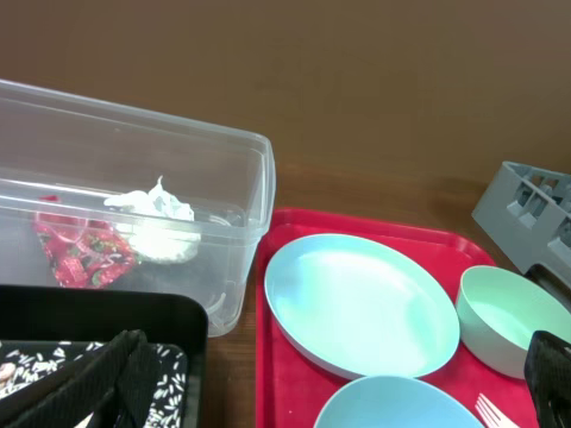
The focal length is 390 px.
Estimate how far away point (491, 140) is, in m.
0.67
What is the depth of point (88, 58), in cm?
49.7
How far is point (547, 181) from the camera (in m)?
0.65
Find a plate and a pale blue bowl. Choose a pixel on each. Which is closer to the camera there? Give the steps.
Plate: pixel (361, 307), depth ≈ 36.9 cm
Pale blue bowl: pixel (380, 402), depth ≈ 25.2 cm
Comparison: 25.2 < 36.9
Answer: pale blue bowl
